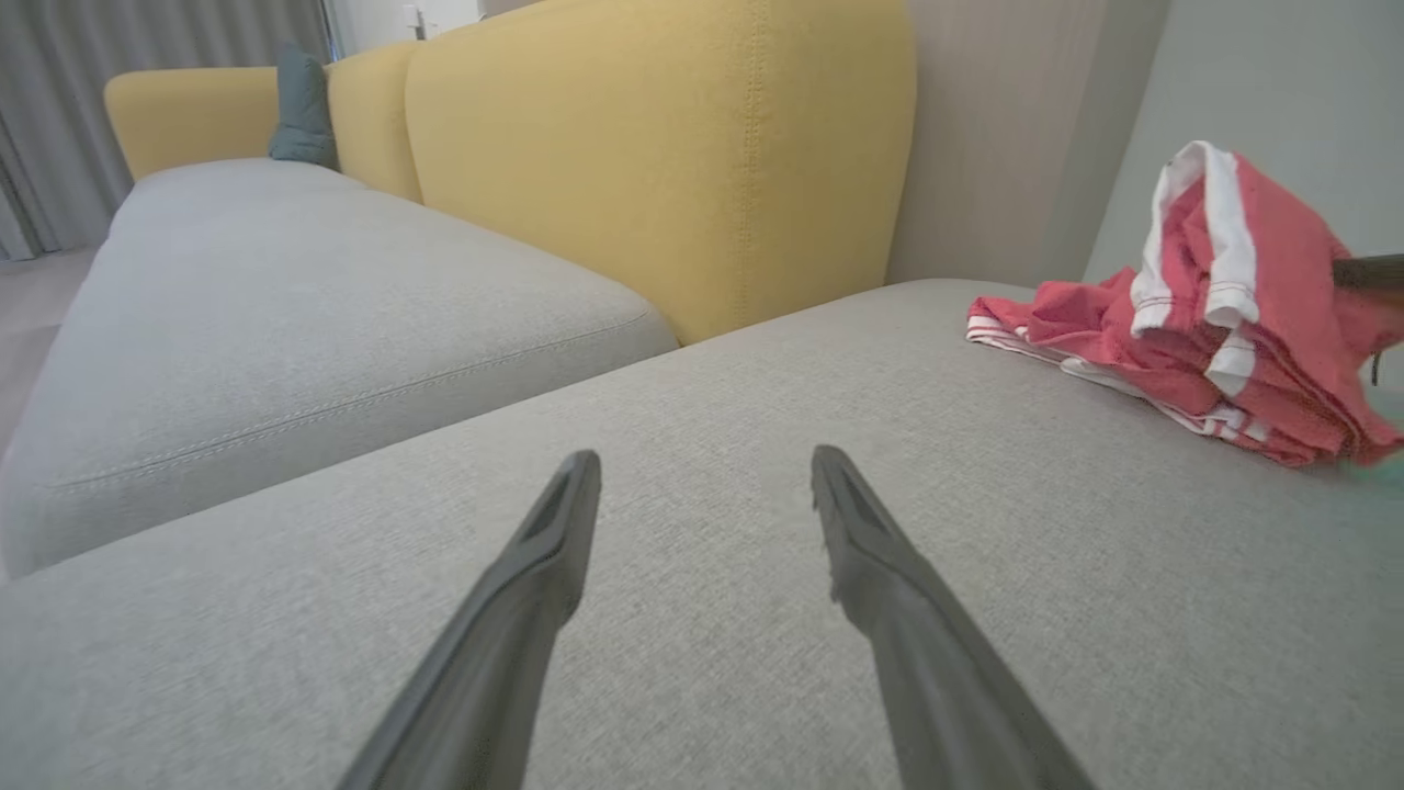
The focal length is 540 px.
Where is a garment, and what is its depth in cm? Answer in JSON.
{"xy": [1295, 296], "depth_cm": 23.9}
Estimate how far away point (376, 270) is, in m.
0.577
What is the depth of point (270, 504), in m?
0.244
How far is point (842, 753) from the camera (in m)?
0.140
